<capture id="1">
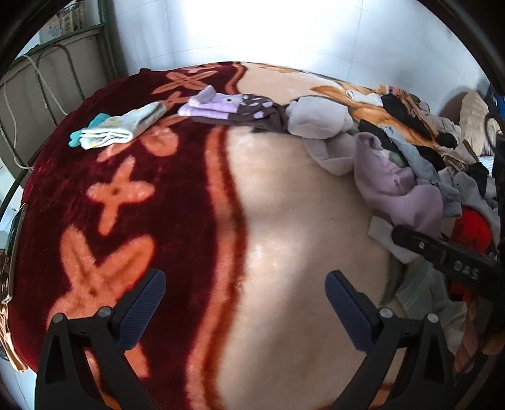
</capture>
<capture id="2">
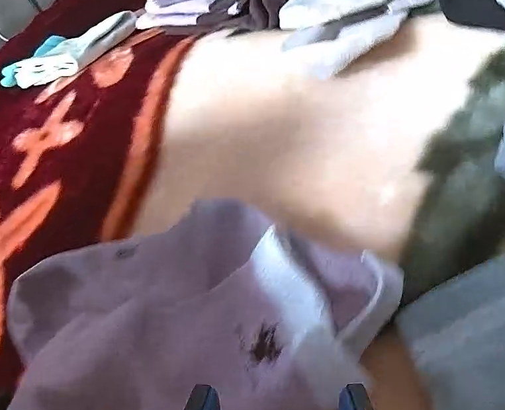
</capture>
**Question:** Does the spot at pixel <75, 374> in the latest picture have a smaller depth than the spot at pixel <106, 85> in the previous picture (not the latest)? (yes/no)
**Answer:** yes

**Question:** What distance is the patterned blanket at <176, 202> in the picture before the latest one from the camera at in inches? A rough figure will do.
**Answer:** 7

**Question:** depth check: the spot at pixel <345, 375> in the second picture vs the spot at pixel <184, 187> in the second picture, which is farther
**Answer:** spot at pixel <184, 187> in the second picture

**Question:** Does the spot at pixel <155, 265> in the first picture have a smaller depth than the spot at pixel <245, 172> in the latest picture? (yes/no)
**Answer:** yes

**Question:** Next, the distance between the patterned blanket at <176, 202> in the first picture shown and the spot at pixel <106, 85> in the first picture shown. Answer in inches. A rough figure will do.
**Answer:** 28

